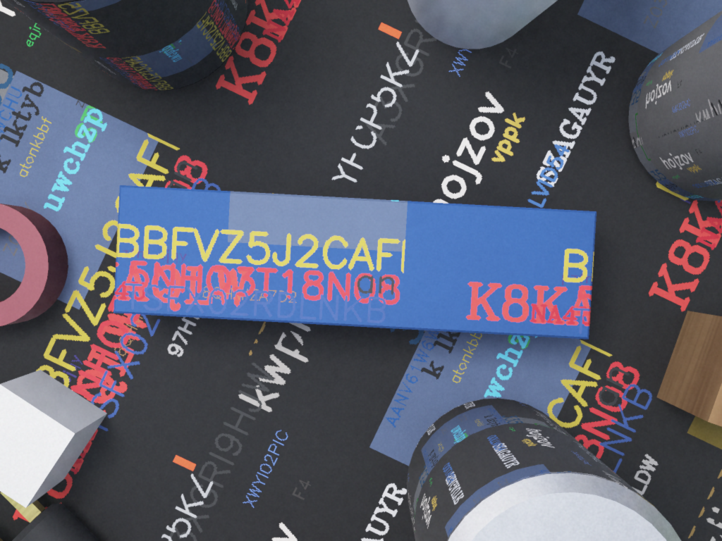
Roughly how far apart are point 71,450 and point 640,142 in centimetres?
25.9

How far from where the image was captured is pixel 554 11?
29.6 cm

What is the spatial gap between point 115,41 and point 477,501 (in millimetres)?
180

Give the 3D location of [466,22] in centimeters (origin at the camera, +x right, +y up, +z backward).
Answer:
(3.8, 8.9, -25.1)

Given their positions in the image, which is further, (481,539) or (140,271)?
(140,271)

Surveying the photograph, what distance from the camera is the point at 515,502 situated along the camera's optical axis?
0.624 ft

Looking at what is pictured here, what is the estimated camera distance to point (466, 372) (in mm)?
299

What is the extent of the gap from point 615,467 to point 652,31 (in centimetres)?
18.6

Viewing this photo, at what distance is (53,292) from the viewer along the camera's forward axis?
0.953 feet

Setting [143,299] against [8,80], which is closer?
[143,299]

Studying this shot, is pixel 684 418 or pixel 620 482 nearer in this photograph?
pixel 620 482

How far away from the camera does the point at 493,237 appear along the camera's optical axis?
0.850 feet

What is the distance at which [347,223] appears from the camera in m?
0.259

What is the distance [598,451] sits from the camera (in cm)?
30.0

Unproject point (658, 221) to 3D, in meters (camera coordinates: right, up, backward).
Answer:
(0.126, 0.021, -0.298)

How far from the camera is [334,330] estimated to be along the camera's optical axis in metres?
0.299

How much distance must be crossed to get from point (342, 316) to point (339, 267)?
0.018 metres
